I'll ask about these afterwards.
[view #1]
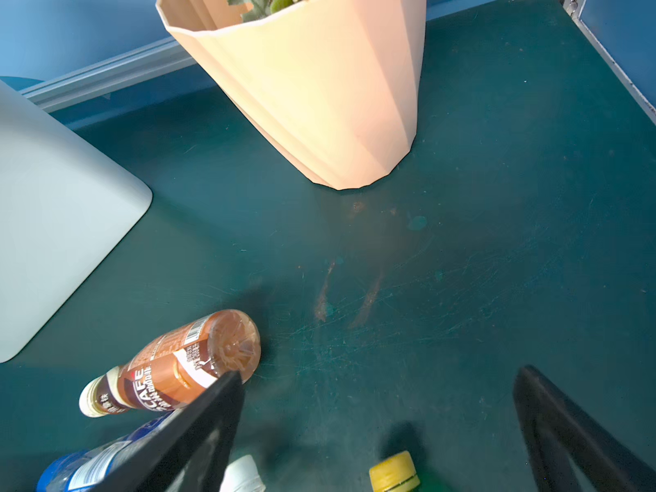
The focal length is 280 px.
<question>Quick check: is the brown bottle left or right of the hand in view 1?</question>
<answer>Left</answer>
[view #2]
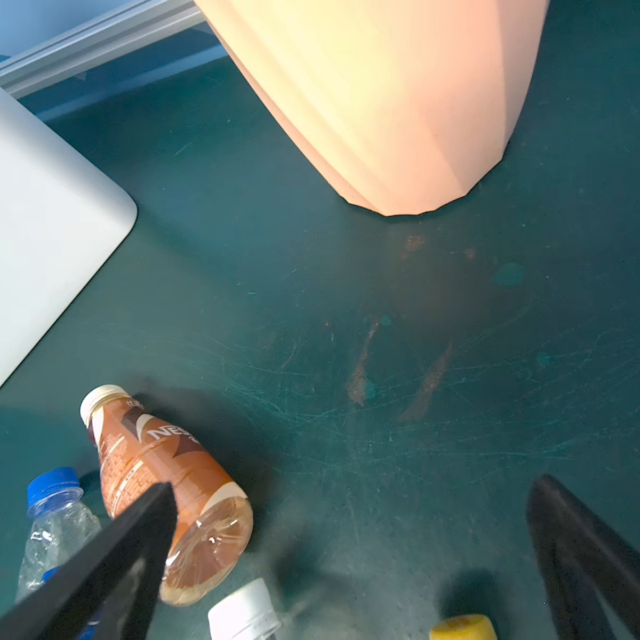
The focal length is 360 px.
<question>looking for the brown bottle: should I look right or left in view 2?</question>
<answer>Left</answer>
